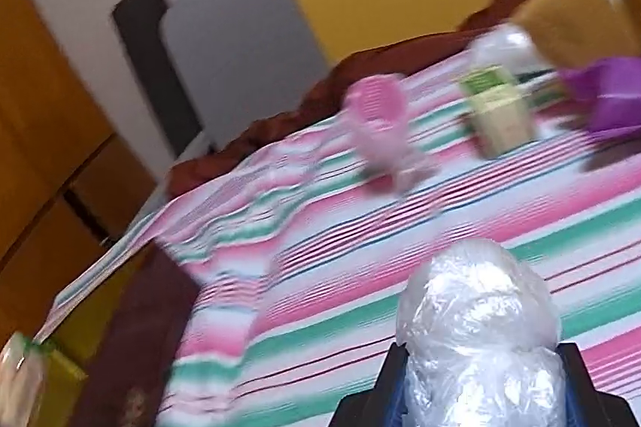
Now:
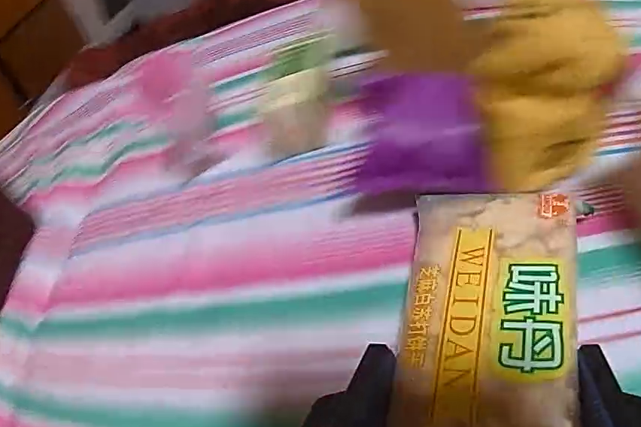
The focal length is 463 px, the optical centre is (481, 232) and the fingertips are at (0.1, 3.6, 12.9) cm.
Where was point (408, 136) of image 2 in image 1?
[626, 96]
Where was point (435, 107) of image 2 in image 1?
[639, 73]
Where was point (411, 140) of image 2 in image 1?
[630, 99]
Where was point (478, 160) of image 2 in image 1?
out of view
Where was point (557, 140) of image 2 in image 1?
out of view
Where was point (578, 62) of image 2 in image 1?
out of view
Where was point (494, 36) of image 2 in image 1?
out of view
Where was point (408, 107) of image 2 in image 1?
[619, 78]
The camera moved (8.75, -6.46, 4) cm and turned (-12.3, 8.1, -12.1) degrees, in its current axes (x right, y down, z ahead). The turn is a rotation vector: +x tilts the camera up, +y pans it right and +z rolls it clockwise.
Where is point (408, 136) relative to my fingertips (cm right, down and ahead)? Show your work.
In image 1: (626, 96)
Lens distortion: too large to triangulate
Depth by eye ≈ 16.0 cm
Right of the camera = (x - centre x) × depth / focal length = (408 - 481) × 16.0 / 463 = -2.5 cm
Down from the camera = (y - centre y) × depth / focal length = (136 - 232) × 16.0 / 463 = -3.3 cm
Offset = (right, down, depth) - fingertips = (-2.5, -3.3, 16.0) - (0.1, 3.6, 12.9) = (-2.6, -6.9, 3.1) cm
Between the fingers? no
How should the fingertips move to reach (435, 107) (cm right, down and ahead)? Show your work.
In image 1: (639, 73)
Lens distortion: too large to triangulate
Depth by eye ≈ 16.4 cm
Right of the camera ≈ -1.7 cm
Down from the camera ≈ -4.6 cm
Offset = (right, down, depth) - fingertips = (-1.7, -4.6, 16.4) - (0.1, 3.6, 12.9) = (-1.8, -8.2, 3.5) cm
Between the fingers? no
